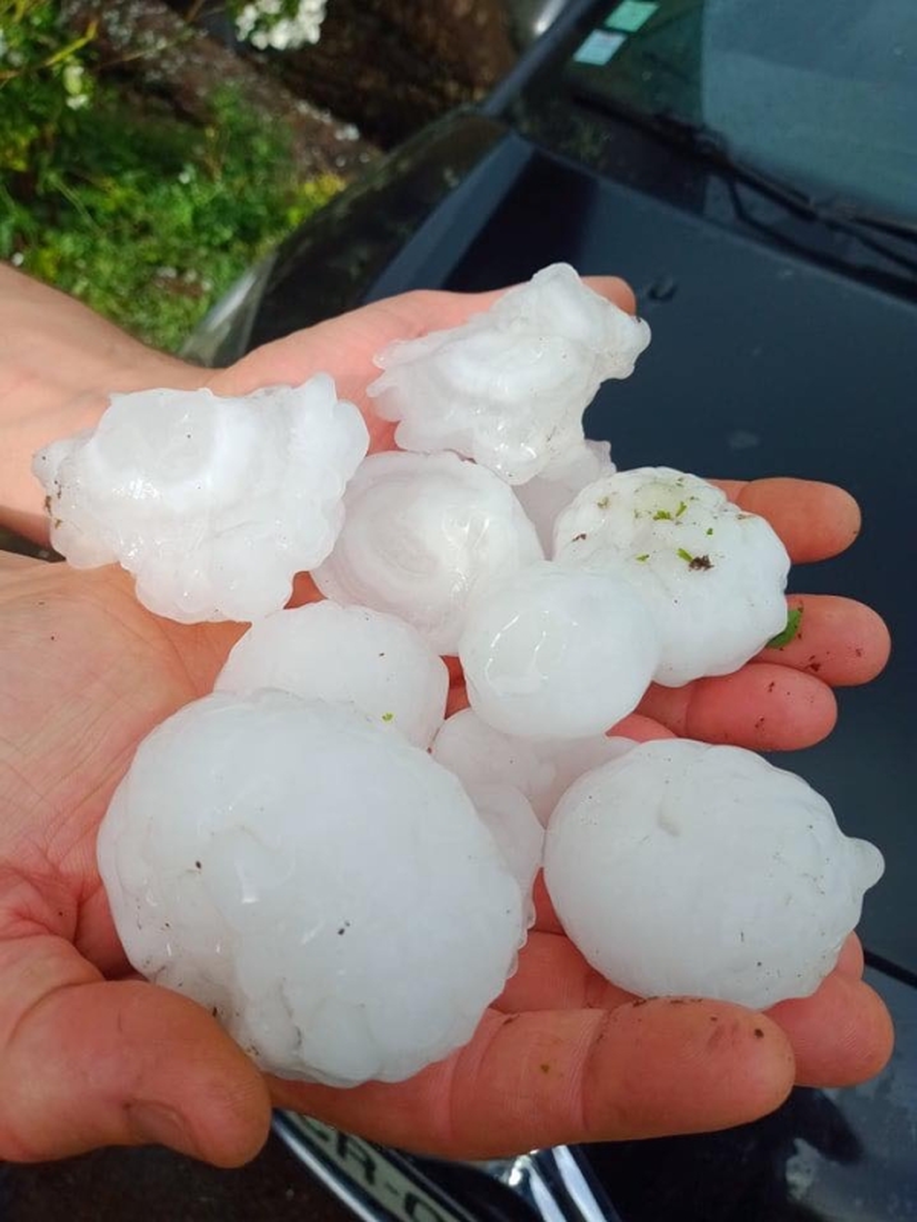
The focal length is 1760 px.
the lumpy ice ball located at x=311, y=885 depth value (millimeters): 236
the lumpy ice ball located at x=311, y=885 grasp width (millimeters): 58
